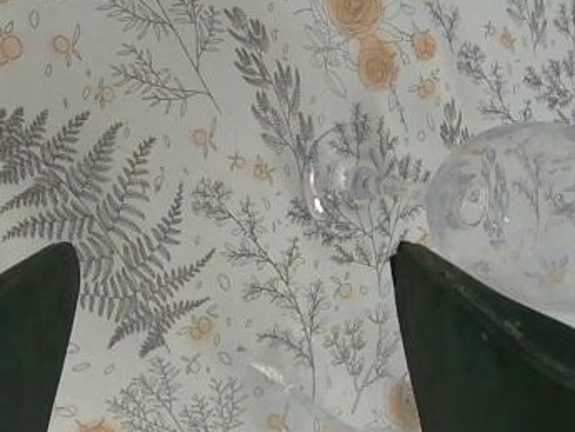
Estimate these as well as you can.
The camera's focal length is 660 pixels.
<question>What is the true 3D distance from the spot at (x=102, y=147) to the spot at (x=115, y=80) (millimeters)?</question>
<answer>36 millimetres</answer>
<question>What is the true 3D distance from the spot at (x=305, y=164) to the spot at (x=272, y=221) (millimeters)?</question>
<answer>39 millimetres</answer>
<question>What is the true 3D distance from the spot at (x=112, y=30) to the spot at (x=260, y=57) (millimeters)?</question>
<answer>86 millimetres</answer>
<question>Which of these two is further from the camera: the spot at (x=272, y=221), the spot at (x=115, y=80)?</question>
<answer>the spot at (x=272, y=221)</answer>
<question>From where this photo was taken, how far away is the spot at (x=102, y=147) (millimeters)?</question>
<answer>336 millimetres</answer>
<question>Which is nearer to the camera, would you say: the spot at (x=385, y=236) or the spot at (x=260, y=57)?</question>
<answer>the spot at (x=260, y=57)</answer>
